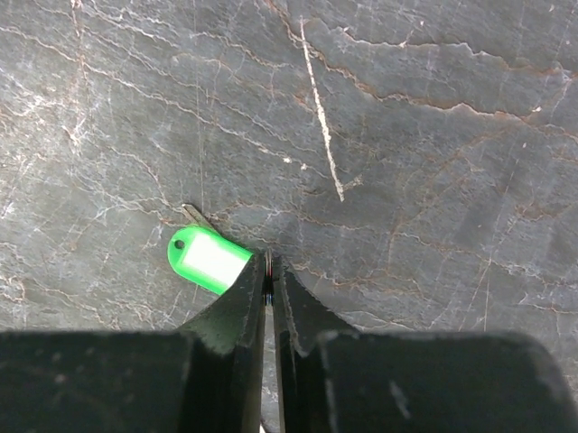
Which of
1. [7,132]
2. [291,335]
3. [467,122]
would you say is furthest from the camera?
[467,122]

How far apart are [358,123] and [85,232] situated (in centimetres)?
11.2

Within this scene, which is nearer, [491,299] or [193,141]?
[193,141]

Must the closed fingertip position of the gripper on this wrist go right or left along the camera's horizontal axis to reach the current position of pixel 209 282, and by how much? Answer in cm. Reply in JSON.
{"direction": "left", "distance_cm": 2.4}

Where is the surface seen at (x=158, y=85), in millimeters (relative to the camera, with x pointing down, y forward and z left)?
(-47, 136, 46)

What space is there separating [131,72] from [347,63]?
7.7 centimetres

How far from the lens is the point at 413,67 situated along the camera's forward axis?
0.149m

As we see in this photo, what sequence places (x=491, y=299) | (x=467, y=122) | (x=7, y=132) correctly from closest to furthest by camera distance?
(x=7, y=132), (x=467, y=122), (x=491, y=299)

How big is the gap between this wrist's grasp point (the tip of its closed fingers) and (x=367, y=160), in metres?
0.055

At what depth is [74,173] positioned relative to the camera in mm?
139

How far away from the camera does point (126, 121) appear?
0.138 m

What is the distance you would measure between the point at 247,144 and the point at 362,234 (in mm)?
60

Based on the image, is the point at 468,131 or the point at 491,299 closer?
the point at 468,131

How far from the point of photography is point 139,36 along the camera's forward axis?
5.18 inches

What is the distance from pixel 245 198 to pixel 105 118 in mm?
58

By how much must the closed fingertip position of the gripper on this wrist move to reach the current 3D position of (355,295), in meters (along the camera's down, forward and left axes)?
(0.017, 0.020, -0.036)

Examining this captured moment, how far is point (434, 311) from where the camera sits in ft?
0.583

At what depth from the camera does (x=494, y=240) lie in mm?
173

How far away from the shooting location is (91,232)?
0.146 meters

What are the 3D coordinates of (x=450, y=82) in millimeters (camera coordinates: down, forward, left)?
(-52, 152, -62)

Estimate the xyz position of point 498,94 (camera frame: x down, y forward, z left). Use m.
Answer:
(-0.048, 0.156, -0.082)

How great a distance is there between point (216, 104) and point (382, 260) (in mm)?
92

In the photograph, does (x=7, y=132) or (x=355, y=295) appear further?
(x=355, y=295)

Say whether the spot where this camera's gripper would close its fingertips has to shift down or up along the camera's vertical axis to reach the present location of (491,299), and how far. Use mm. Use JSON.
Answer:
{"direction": "down", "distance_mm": 21}

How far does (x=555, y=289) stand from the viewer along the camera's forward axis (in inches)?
7.26

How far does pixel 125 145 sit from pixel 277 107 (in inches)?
2.25

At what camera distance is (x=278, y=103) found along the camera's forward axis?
144mm
